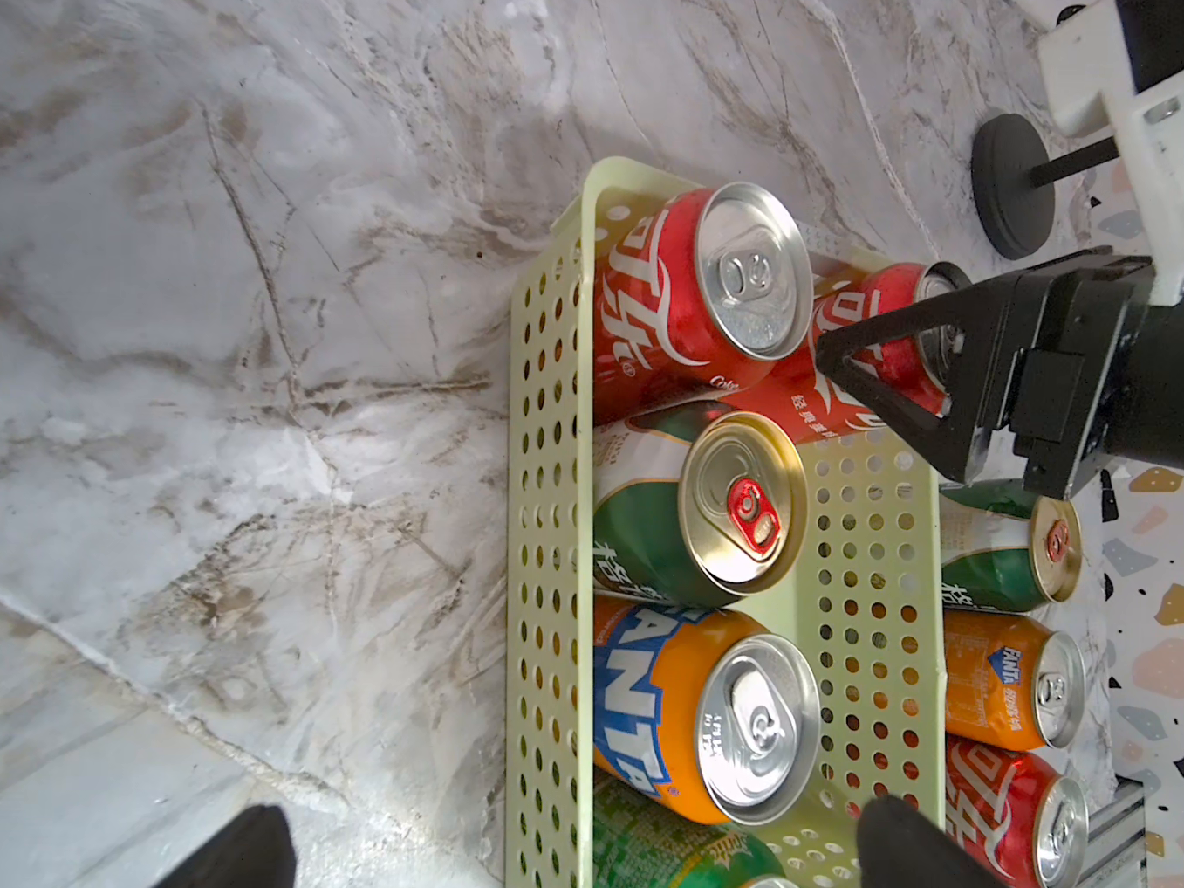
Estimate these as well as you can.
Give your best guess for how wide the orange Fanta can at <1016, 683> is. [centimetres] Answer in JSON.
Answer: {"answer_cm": 7.1}
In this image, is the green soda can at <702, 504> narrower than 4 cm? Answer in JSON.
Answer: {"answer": false}
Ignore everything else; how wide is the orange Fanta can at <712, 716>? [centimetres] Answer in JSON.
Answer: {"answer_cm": 7.3}
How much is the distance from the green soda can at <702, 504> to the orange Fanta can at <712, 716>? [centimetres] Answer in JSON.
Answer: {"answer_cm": 5.8}
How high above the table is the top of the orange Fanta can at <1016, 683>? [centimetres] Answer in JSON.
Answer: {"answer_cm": 11.2}
